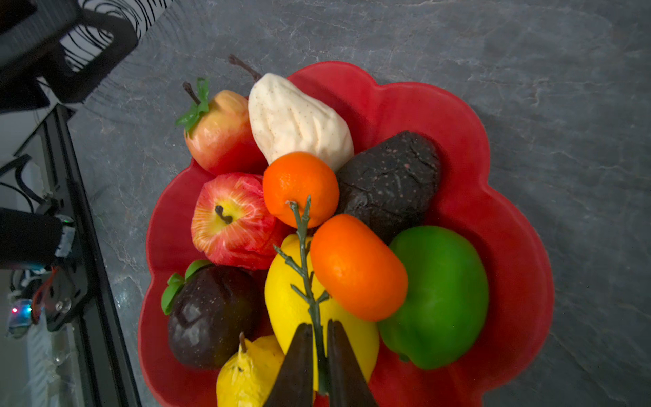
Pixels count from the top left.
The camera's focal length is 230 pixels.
Query: Distance from camera: which is greater, the lemon at (285, 306) or the red scalloped fruit bowl?
Result: red scalloped fruit bowl
Query: Before I do anything, I need to know how wide the red apple at (236, 231) is. Use m. Leave out the unit.
Result: 0.062
Query: What distance is the red apple at (236, 231) from the camera at? Use m. Leave out the unit.
Result: 0.140
